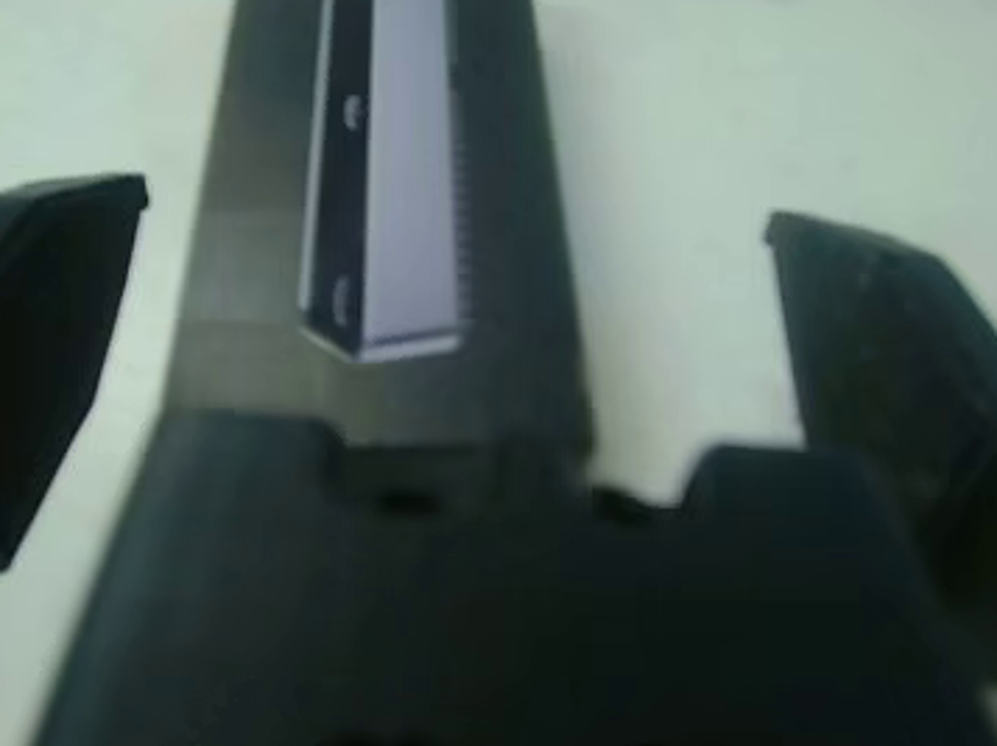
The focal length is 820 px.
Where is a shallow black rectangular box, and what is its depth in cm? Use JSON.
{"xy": [244, 356], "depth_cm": 10.4}
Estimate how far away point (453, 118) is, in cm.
13.1
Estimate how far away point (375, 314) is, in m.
0.109
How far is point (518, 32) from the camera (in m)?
0.145
